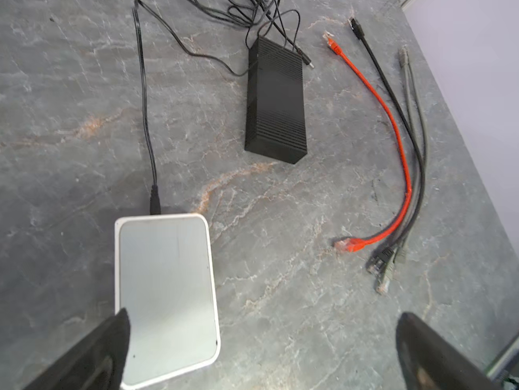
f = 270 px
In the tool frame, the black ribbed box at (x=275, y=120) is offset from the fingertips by 2.6 cm to the right, 0.8 cm up and 23.0 cm forward.
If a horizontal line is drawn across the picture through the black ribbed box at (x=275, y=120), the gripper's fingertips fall below it.
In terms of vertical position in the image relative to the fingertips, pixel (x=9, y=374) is further down.
